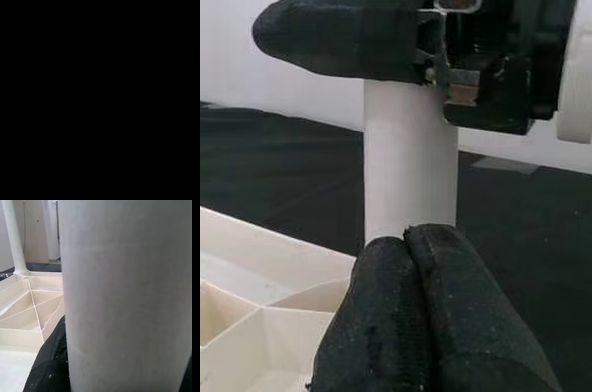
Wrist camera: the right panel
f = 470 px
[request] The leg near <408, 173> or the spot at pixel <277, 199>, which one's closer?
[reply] Out of the spot at pixel <277, 199> and the leg near <408, 173>, closest to the camera is the leg near <408, 173>.
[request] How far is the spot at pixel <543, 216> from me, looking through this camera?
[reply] Along the camera's viewing axis, the spot at pixel <543, 216> is 44.8 cm out.
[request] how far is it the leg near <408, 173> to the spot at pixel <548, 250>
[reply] The leg near <408, 173> and the spot at pixel <548, 250> are 24.6 cm apart.
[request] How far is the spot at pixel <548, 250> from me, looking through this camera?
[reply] The spot at pixel <548, 250> sits 39.1 cm from the camera.
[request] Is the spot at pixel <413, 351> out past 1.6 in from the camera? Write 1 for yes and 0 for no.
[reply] 1
